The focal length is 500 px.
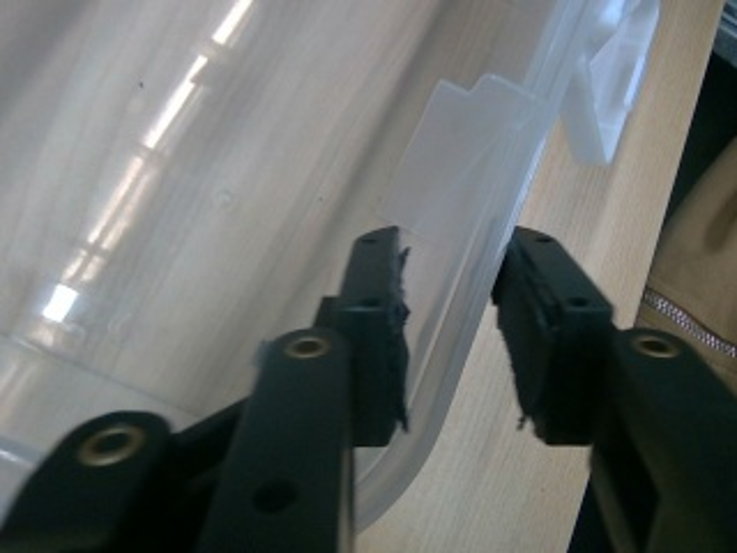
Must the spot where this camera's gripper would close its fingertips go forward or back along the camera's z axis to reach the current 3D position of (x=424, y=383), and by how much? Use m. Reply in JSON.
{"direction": "back", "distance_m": 0.021}

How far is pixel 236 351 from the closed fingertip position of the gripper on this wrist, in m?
0.098

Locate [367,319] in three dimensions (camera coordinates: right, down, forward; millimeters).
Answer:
(0, 6, 75)

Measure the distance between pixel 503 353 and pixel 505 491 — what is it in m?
0.051

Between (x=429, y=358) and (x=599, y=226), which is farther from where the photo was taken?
(x=599, y=226)

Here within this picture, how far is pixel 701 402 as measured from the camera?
0.057 meters

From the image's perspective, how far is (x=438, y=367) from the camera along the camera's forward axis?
8.9 centimetres

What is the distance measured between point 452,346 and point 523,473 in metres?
0.121

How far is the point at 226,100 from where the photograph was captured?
7.66 inches

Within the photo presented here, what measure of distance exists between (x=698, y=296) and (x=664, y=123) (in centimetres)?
9.1

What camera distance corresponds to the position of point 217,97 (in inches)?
7.65

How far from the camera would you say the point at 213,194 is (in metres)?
0.188

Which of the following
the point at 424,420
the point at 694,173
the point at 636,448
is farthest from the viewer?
the point at 694,173

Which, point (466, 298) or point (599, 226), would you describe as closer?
point (466, 298)

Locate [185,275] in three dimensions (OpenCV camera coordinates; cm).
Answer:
(-6.4, 0.0, 18.1)

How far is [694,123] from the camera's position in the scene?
0.293 meters

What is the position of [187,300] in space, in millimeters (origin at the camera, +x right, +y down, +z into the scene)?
(-62, 8, 180)

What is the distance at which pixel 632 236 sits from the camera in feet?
0.683

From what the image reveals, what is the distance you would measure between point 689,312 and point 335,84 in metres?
0.207

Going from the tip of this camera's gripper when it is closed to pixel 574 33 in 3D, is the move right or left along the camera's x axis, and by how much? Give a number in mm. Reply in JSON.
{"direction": "right", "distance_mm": 21}

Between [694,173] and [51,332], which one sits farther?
[694,173]

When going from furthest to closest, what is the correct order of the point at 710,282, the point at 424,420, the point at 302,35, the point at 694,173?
the point at 694,173, the point at 710,282, the point at 302,35, the point at 424,420

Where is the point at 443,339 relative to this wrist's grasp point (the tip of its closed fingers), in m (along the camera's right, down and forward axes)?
(-0.007, 0.009, -0.020)

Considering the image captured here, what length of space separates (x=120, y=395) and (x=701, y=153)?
329 millimetres

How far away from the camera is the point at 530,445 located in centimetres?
18.7

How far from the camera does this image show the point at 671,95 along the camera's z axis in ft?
0.735

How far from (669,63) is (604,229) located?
0.095 meters
